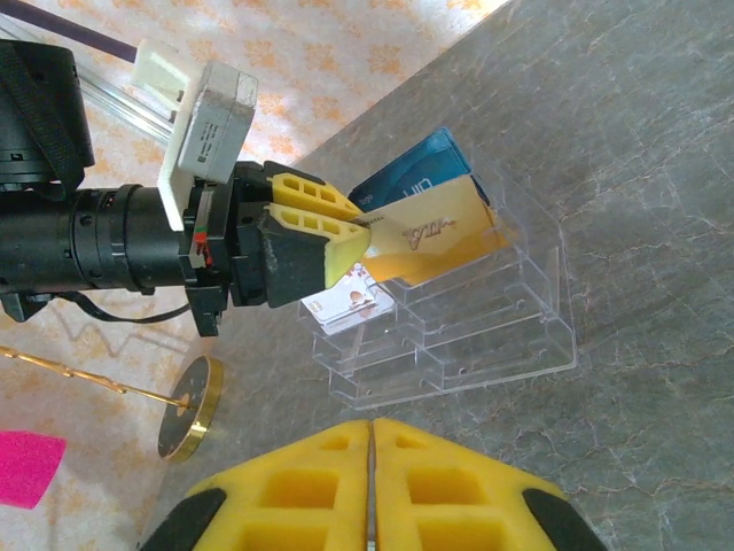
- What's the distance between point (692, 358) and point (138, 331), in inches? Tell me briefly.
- About 30.4 inches.
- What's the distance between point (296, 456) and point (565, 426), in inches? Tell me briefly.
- About 8.5 inches.
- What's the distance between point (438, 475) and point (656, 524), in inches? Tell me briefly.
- About 7.4 inches.
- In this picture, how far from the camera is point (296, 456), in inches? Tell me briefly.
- About 2.9 inches from the camera.
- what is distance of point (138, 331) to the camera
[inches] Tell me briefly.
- I'd estimate 29.7 inches.
